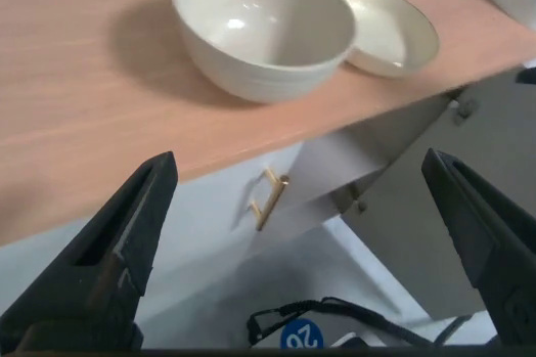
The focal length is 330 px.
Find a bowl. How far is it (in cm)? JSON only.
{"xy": [270, 36], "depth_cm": 28.7}
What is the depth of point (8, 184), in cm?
18.8
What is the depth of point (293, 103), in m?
0.28
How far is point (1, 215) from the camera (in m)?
0.18
